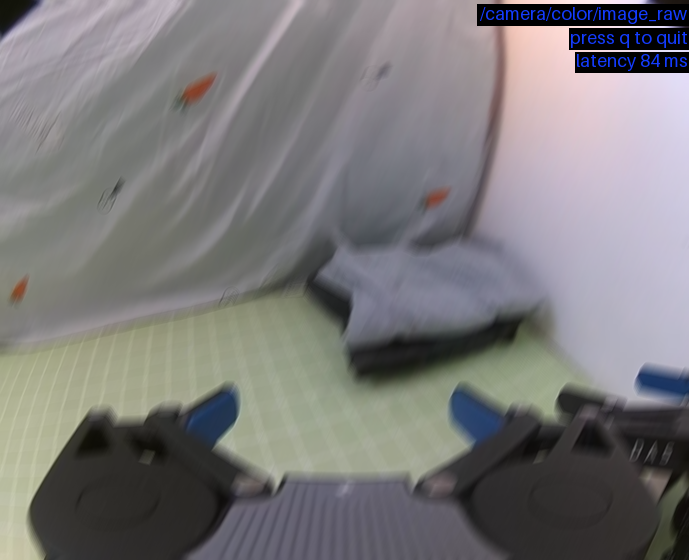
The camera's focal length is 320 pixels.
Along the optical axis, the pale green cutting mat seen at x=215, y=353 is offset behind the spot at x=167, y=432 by 0.35 m.
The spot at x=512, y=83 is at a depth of 0.48 m.
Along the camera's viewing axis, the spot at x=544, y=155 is 0.47 m out.
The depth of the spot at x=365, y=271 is 0.46 m.
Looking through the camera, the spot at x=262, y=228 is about 0.55 m away.
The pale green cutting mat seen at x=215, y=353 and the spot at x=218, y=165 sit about 0.30 m from each other.
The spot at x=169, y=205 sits 0.46 m from the camera.
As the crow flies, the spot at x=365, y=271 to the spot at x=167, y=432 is 0.41 m.
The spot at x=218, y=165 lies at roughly 0.46 m from the camera.
